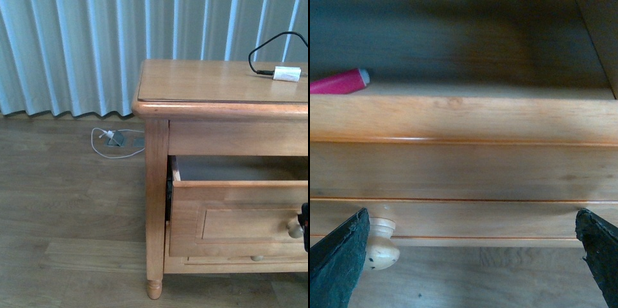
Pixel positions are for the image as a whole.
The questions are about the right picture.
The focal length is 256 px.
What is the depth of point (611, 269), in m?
0.080
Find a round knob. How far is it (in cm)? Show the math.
Location: (380, 245)
Edge pixels: (381, 269), (386, 219)
Apparent size = sqrt((386 - 381)^2 + (269 - 219)^2) = 50 px
Physical size ≈ 2.0 cm
Distance from the camera = focal length * physical size / apparent size = 256 * 2.0 / 50 = 10.2 cm
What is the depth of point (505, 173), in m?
0.071
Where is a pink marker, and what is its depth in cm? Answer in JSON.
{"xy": [329, 82], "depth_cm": 19.5}
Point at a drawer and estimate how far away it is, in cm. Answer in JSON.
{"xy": [448, 160], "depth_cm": 6.7}
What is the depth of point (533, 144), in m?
0.062
